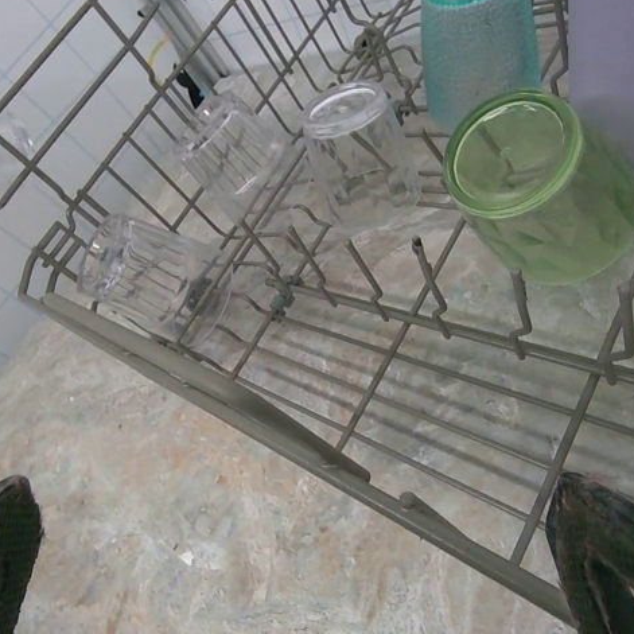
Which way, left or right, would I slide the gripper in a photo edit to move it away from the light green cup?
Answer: Left.
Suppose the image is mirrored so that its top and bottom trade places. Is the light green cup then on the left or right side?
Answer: Right.
